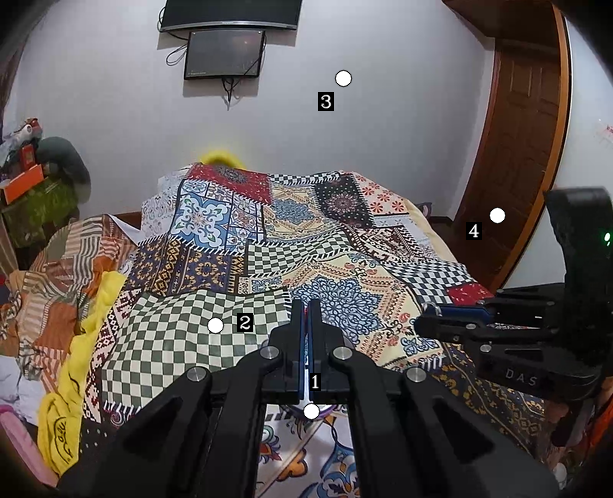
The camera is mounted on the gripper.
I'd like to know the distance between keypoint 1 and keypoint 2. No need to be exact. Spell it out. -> one hundred sixty millimetres
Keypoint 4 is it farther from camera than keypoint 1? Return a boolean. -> true
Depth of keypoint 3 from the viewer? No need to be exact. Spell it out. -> one thousand one hundred twenty-four millimetres
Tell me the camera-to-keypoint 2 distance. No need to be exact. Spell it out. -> two hundred seventy-one millimetres
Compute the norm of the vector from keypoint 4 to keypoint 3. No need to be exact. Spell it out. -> one thousand five hundred eighty-one millimetres
